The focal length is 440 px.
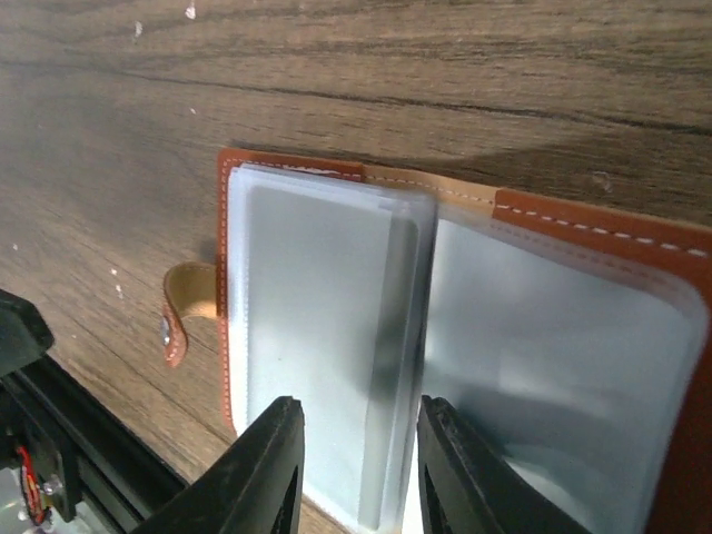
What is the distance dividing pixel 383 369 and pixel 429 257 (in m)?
0.029

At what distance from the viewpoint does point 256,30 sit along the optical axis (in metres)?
0.124

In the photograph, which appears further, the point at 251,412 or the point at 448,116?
the point at 251,412

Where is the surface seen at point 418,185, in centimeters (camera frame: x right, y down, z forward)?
(1.5, -1.9, 10.3)

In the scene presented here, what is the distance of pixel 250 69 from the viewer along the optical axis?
129 millimetres

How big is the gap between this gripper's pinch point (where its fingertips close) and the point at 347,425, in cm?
1.8

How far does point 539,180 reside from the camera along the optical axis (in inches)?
3.43

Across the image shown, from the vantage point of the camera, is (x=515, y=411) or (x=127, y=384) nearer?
(x=515, y=411)

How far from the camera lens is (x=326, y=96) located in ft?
0.375

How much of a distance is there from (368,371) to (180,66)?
0.400 ft

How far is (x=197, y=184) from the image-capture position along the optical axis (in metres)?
0.156

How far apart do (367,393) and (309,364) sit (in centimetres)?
2.0

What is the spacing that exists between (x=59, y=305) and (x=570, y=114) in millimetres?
292

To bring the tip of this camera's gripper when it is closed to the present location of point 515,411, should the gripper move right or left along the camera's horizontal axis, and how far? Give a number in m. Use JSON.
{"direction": "right", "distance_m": 0.029}

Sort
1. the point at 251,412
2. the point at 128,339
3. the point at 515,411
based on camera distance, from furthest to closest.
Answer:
the point at 128,339 → the point at 251,412 → the point at 515,411

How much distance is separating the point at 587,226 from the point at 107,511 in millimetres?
343

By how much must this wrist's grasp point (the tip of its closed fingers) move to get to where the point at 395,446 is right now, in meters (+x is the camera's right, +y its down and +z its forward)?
(0.008, 0.009, 0.009)

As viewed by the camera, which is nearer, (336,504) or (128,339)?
(336,504)

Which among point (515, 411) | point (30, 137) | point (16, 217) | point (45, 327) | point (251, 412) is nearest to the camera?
point (515, 411)

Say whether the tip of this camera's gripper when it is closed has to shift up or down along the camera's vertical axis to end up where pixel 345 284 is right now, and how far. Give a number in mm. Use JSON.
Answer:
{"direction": "up", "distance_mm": 30}

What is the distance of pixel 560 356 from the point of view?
75 mm

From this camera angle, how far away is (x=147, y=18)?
0.154 meters

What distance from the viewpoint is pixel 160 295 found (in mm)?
187

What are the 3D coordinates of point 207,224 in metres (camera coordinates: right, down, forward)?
(-0.053, -0.015, 0.157)

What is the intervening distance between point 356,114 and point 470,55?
31mm

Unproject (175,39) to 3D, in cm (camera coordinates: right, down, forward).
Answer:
(-6.1, -7.8, 14.7)

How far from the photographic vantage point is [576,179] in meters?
0.083
